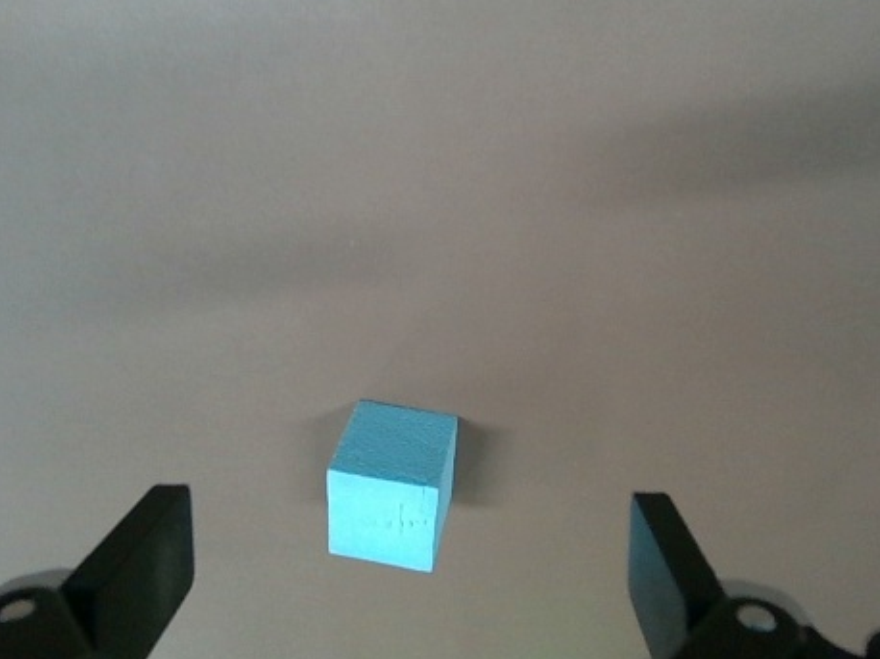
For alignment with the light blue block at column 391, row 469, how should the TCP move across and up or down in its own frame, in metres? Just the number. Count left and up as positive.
[0.025, -0.069]
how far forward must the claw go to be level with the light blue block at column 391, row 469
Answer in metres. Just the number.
0.210
